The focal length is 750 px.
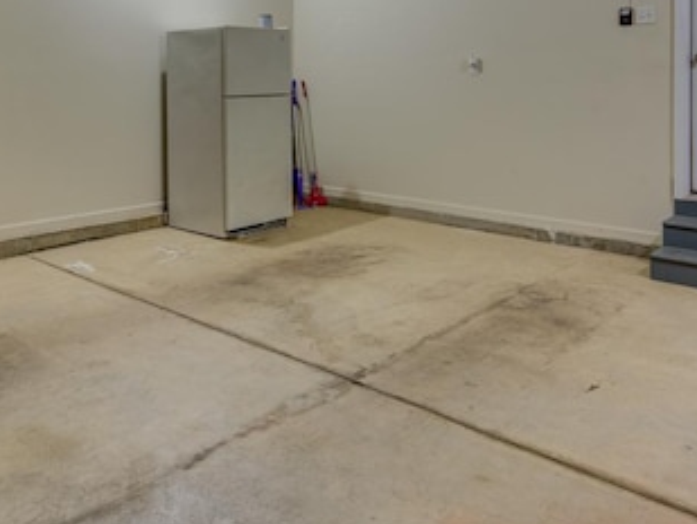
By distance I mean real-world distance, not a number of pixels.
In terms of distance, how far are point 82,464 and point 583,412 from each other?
186 cm

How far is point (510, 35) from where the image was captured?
5972mm

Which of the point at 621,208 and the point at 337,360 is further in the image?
the point at 621,208

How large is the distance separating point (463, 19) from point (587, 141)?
142 centimetres

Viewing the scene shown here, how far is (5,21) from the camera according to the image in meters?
4.90

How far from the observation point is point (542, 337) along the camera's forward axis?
380cm

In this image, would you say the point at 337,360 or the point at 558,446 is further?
the point at 337,360

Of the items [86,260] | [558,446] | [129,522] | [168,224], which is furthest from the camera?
[168,224]

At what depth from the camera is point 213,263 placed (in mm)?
5104

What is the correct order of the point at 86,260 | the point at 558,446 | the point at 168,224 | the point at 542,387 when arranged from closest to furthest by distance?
the point at 558,446 → the point at 542,387 → the point at 86,260 → the point at 168,224

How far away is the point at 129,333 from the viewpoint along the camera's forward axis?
366 cm

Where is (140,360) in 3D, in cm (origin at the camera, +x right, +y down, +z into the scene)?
(-95, 45, 331)

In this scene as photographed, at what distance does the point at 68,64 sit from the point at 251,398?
11.6 feet

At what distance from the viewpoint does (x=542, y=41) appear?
19.1 ft

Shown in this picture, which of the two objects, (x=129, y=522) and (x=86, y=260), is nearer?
(x=129, y=522)

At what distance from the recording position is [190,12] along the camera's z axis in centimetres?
621

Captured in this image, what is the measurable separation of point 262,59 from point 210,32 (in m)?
0.46

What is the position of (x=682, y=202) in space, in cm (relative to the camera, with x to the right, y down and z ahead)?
(215, -39, 526)

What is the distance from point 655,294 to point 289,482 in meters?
3.01

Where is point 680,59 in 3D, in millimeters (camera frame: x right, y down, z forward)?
(2099, -1295, 5195)

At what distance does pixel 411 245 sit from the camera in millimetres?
5771

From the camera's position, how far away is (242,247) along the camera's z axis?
5.59 m

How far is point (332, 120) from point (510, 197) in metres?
1.95
